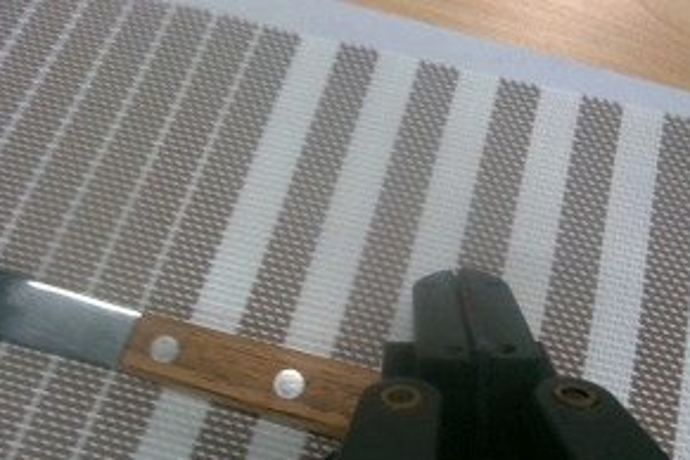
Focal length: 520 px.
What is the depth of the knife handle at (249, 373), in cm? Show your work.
Physical size ~ 1.3 cm
Edges: (241, 406), (257, 342)
Apparent size = sqrt((257 - 241)**2 + (406 - 342)**2) = 66 px
Depth = focal length * physical size / apparent size = 520 * 1.3 / 66 = 10.2 cm
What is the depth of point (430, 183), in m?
0.13
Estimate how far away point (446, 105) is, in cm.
13.8
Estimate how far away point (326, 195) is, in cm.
12.9
